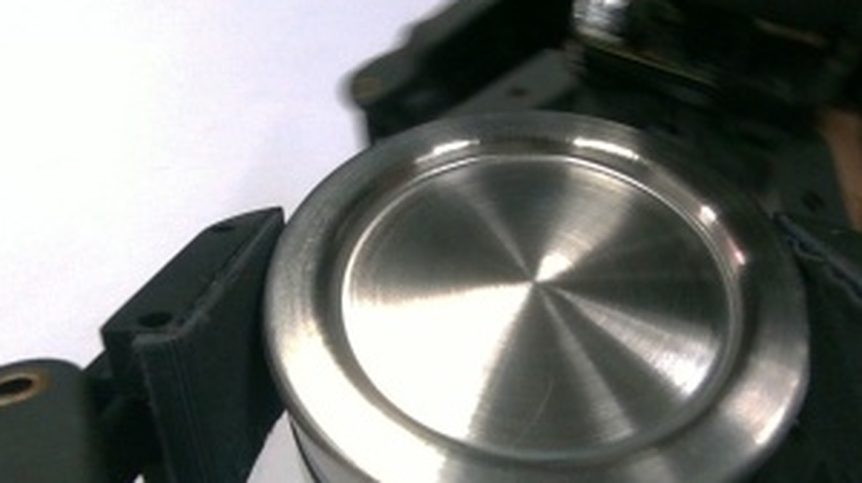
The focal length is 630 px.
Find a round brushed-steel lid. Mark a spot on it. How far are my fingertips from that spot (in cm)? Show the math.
Where the fingertips would meet: pixel (513, 281), depth ≈ 10.8 cm
Round brushed-steel lid: pixel (538, 326), depth ≈ 8.4 cm
Forward = object depth - fingertip depth = 8.4 - 10.8 = -2.4 cm
Right of the fingertips ≈ 0.2 cm
Down from the fingertips ≈ 0.7 cm
Straight-line distance = √(forward² + right² + down²) = √((-2.4)² + 0.2² + 0.7²) = 2.5 cm
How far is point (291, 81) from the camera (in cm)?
36.1
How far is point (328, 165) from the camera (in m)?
0.319
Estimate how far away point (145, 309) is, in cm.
7.8
